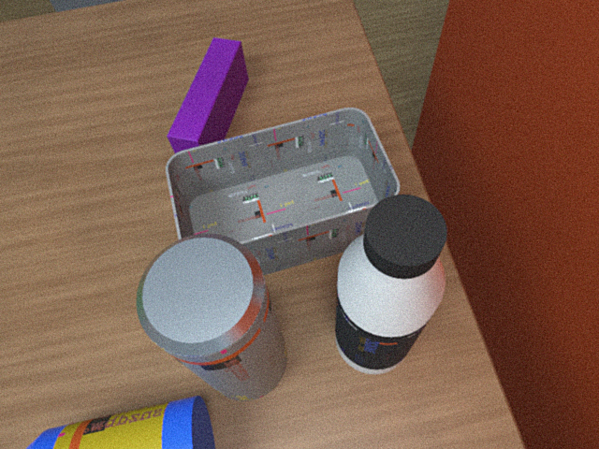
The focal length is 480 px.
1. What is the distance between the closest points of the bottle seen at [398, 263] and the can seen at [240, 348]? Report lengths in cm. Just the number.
3
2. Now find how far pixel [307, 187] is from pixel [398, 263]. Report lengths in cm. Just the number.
20
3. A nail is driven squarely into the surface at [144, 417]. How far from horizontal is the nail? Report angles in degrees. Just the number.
45
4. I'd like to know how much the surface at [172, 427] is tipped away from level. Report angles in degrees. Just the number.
23
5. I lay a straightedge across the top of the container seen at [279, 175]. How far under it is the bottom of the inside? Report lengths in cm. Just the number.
5
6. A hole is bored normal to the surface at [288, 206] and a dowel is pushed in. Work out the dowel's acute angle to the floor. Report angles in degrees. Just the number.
90
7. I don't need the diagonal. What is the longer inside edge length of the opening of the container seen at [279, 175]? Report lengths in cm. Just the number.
14
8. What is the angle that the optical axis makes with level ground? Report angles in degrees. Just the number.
62
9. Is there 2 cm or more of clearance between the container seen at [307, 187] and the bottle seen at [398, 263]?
Yes.
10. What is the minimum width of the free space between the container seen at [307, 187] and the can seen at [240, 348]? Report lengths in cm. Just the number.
3
